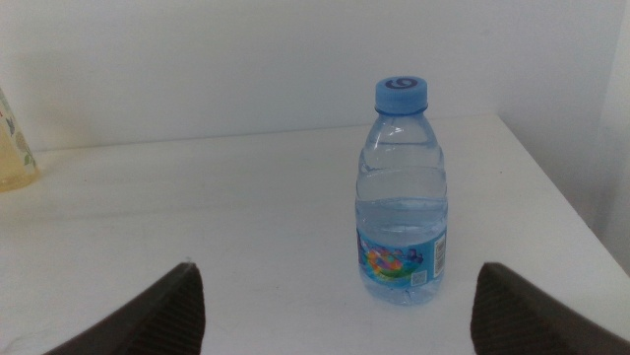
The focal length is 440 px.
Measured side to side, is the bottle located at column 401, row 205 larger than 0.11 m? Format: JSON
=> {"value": false}
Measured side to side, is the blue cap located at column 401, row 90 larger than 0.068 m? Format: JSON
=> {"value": false}
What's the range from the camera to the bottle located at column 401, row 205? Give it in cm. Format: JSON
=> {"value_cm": 28.7}
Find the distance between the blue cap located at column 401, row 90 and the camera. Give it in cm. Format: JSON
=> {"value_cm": 25.3}
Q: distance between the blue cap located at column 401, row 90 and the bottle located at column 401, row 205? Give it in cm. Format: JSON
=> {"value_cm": 7.6}
